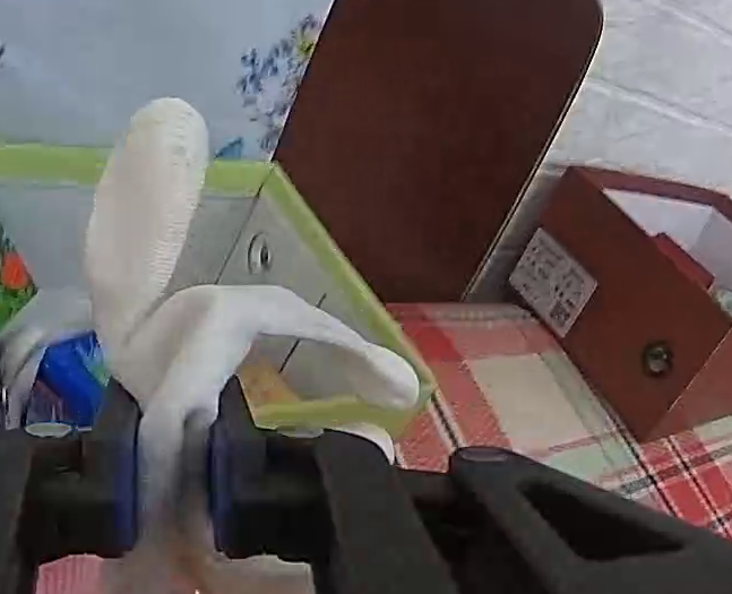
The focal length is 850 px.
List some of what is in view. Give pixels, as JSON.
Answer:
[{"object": "white knitted cotton glove", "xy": [177, 285]}]

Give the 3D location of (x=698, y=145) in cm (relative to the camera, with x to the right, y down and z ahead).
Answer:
(31.0, -12.7, 72.1)

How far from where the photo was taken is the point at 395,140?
0.48 meters

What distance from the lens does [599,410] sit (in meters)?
0.57

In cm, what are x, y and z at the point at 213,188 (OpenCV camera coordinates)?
(-7.7, -5.5, 41.9)

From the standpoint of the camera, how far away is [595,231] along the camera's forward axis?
23.25 inches

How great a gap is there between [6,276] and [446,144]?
275mm

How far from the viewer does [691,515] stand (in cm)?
53.4

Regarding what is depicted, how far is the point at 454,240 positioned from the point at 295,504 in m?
0.48

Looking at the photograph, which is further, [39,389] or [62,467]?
[39,389]

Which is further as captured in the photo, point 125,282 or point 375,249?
point 375,249

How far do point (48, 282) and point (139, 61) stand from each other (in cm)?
12.1

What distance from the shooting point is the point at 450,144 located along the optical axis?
0.51 meters

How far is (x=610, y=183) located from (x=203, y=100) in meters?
0.38

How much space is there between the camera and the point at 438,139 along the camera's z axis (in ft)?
1.64

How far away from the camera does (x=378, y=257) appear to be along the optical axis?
1.782 ft

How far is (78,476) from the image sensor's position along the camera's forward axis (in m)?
0.10

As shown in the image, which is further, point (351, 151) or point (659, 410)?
point (659, 410)
